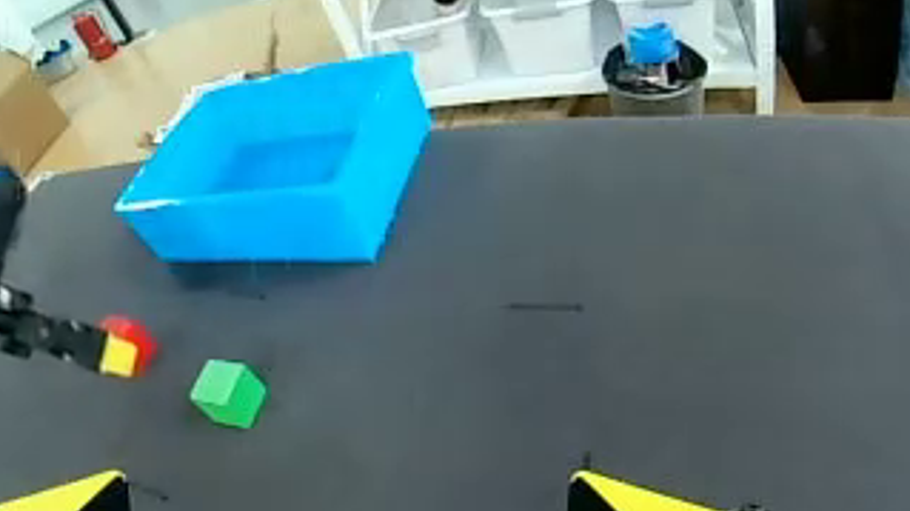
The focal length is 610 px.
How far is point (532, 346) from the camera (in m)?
0.323
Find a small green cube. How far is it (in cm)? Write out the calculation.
Location: (226, 389)
Endpoints: (198, 378), (262, 410)
Size in the image = sqrt((262 - 198)^2 + (410 - 378)^2) = 72 px
Actual size: about 4.4 cm
Depth = focal length * actual size / size in the image = 610 * 4.4 / 72 = 37.3 cm
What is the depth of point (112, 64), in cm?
381.2
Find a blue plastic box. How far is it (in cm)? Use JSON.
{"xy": [283, 169], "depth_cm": 54.0}
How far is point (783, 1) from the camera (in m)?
1.286
